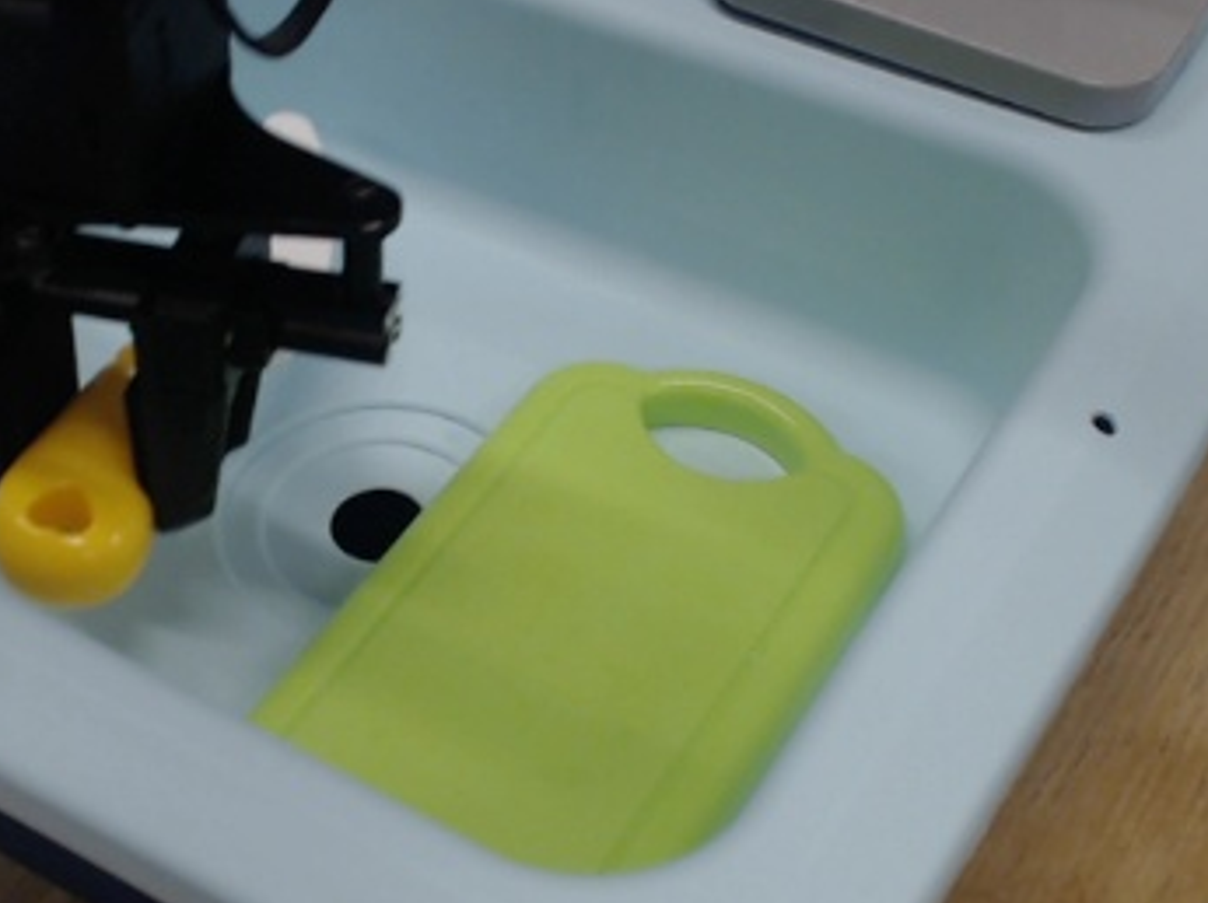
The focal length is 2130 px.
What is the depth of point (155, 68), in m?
0.316
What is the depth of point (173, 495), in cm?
35.5
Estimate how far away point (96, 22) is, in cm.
29.8
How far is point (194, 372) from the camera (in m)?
0.333
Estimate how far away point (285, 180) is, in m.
0.324
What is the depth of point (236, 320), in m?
0.331
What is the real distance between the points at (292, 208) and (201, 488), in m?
0.056
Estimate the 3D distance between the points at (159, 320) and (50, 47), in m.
0.047
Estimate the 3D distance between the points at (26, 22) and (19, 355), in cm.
7.3
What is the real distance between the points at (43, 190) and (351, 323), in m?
0.051
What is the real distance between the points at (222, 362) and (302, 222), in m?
0.028
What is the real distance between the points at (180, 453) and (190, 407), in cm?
1.1
